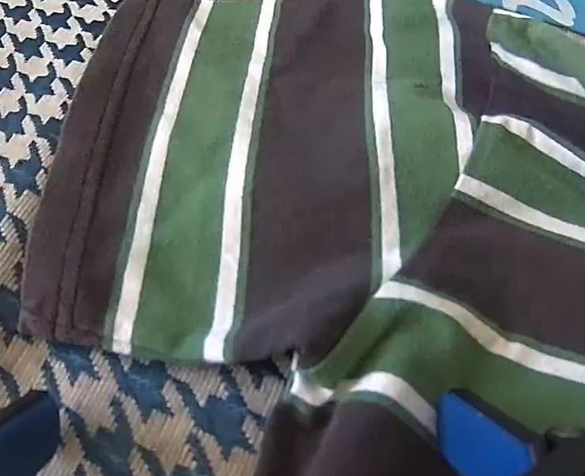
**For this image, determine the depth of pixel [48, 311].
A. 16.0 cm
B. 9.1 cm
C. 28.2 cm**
A.

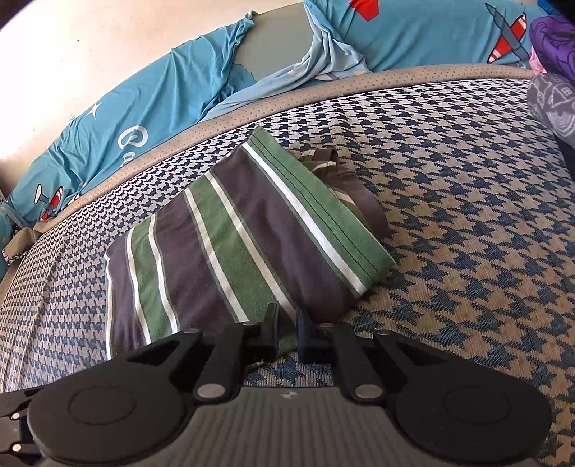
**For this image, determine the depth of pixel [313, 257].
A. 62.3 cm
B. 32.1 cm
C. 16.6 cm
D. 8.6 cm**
C.

